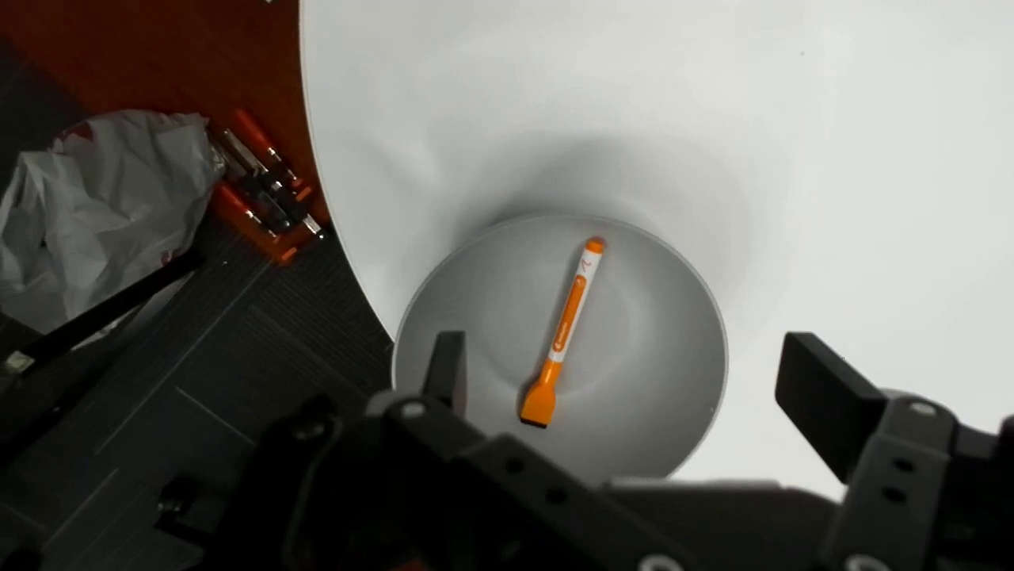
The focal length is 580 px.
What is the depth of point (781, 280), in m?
0.356
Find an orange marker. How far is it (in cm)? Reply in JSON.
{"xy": [540, 401], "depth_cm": 35.7}
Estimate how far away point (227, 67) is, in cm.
99.2
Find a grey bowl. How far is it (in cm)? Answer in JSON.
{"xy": [642, 377], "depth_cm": 35.0}
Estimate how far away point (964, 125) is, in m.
0.326
